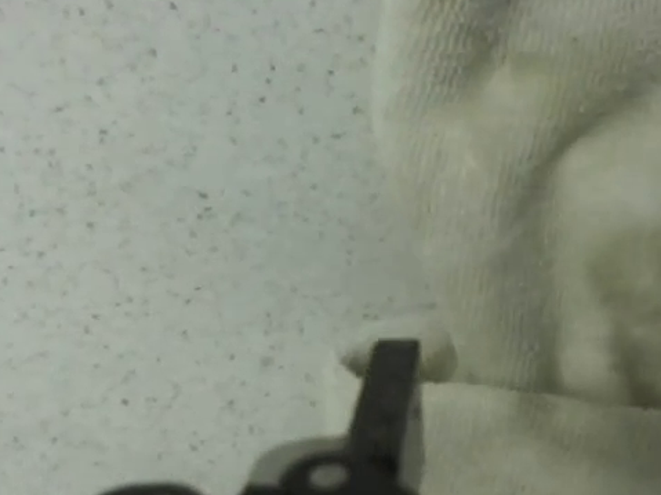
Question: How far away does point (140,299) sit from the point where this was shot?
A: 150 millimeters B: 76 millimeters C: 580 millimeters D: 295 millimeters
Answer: D

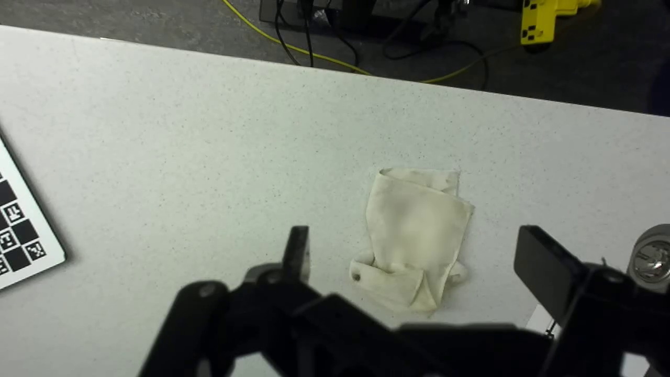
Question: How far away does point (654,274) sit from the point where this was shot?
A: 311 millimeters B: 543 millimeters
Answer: B

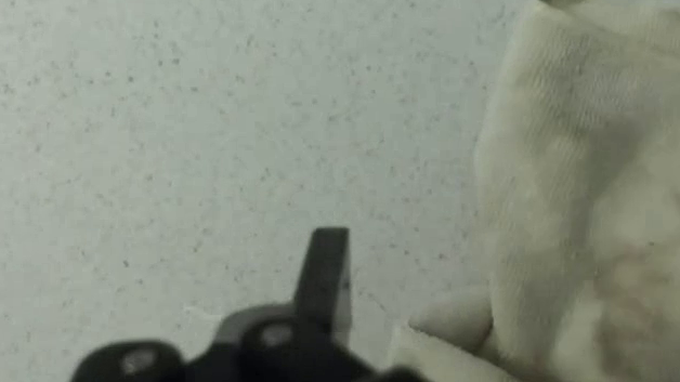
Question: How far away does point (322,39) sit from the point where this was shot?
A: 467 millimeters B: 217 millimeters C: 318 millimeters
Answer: C

